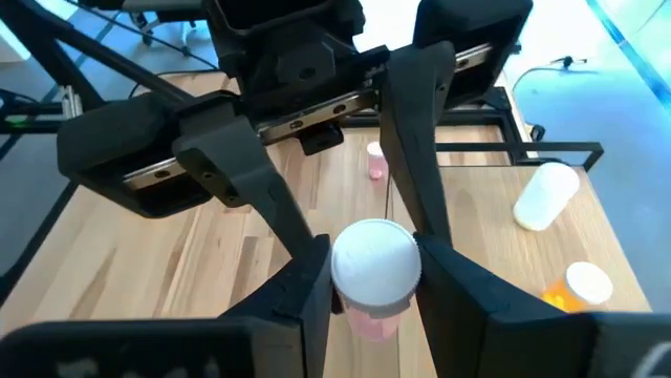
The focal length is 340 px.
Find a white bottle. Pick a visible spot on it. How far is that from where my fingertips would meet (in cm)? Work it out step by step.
Where the fingertips would meet: pixel (375, 247), depth: about 10.9 cm
White bottle: pixel (553, 185), depth: about 26.7 cm
Forward = object depth - fingertip depth = 26.7 - 10.9 = 15.8 cm
Right of the fingertips: about 15.6 cm
Down from the fingertips: about -2.2 cm
Straight-line distance = sqrt(forward^2 + right^2 + down^2) = sqrt(15.8^2 + 15.6^2 + (-2.2)^2) = 22.3 cm
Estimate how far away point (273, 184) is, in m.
0.136
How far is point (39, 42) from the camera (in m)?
0.498
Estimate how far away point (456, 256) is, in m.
0.087
